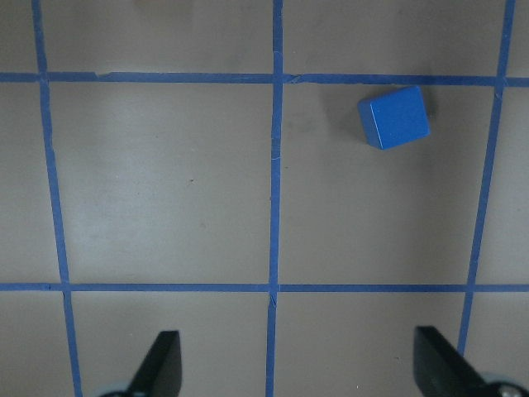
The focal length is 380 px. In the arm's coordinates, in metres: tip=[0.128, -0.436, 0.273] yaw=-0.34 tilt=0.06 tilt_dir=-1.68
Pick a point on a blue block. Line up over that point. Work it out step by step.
Blue block: at (393, 117)
Spot straight below the gripper: (273, 208)
Offset right in the picture ≈ 0.113 m
Offset up in the picture ≈ 0.096 m
Picture right, in the arm's axes = (cos(yaw), sin(yaw)) = (cos(-0.34), sin(-0.34)) = (0.943, -0.333)
Picture up, in the arm's axes = (-sin(yaw), cos(yaw)) = (0.333, 0.943)
Move = offset right * picture right + offset up * picture up = 0.113 * (0.943, -0.333) + 0.096 * (0.333, 0.943) = (0.139, 0.053) m
Goal = tip + move = (0.128, -0.436) + (0.139, 0.053) = (0.267, -0.383) m
Distance to move = sqrt(0.139^2 + 0.053^2) = 0.149 m
Lined up to begin with (within 0.02 m)? 0.149 >= 0.02, so no
